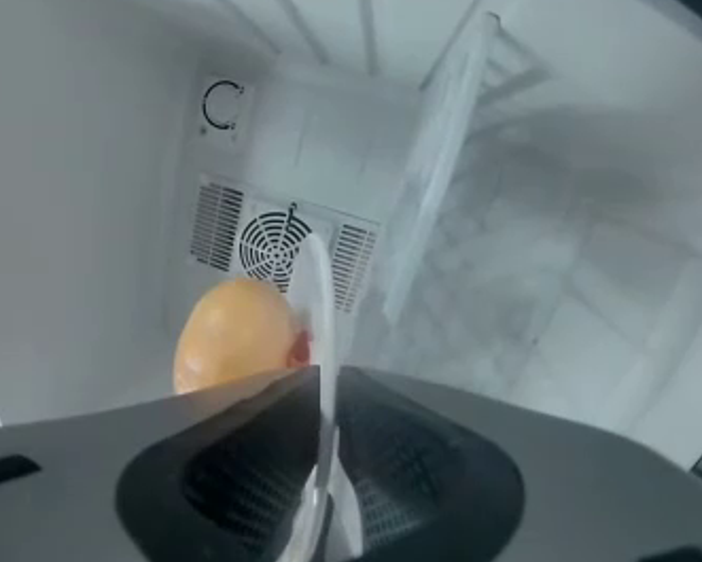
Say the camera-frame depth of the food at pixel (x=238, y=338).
138 mm.
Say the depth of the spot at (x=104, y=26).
130 mm.
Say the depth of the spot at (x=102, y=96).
163 mm.
